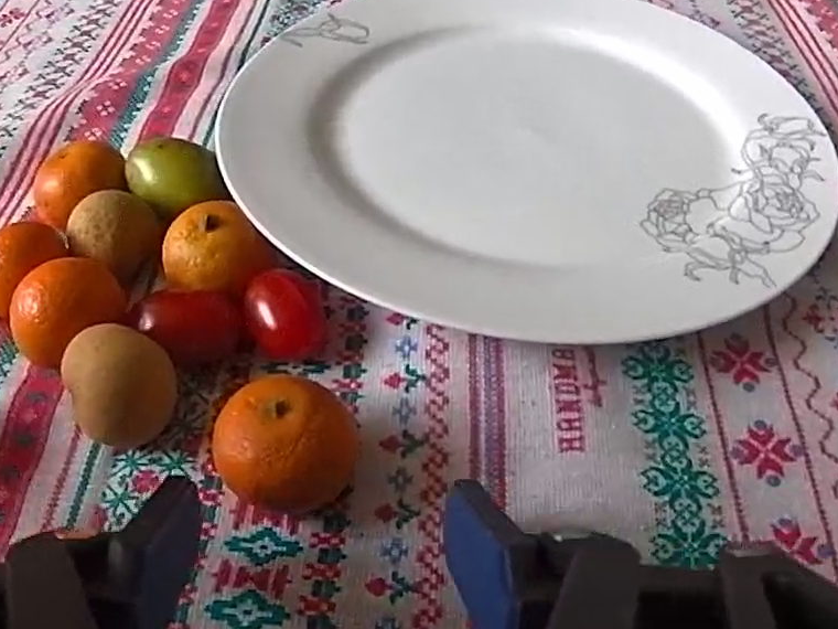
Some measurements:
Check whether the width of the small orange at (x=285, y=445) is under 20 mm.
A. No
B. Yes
A
